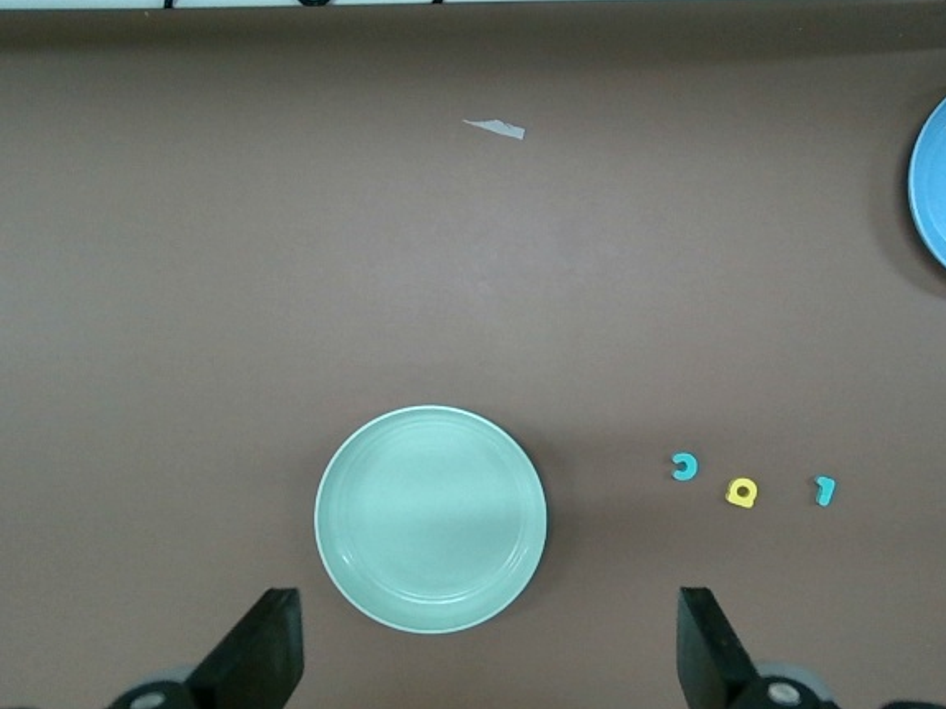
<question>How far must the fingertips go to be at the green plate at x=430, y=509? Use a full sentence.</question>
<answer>Right now, the green plate is 0.41 m from the gripper tips.</answer>
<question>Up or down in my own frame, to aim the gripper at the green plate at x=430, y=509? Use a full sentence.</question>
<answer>In the gripper frame, pointing straight at the green plate at x=430, y=509 requires the gripper to move down.</answer>
